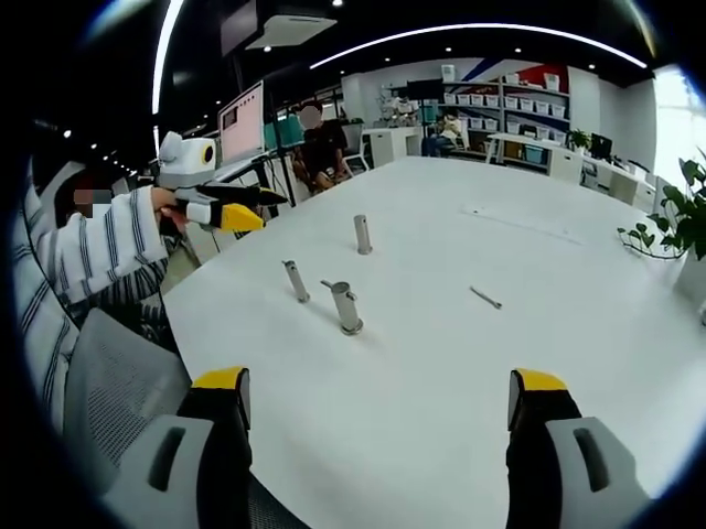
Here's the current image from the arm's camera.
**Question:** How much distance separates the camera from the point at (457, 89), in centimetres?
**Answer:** Approximately 369.4 cm.

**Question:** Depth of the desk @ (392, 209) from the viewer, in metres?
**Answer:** Around 0.533 m.

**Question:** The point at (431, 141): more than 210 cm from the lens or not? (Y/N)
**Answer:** Y.

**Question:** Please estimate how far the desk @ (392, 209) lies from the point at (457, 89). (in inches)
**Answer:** roughly 207.5 in

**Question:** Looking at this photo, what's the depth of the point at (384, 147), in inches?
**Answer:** About 124.8 in from the camera.

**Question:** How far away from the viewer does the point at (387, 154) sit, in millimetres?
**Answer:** 3211 mm from the camera.

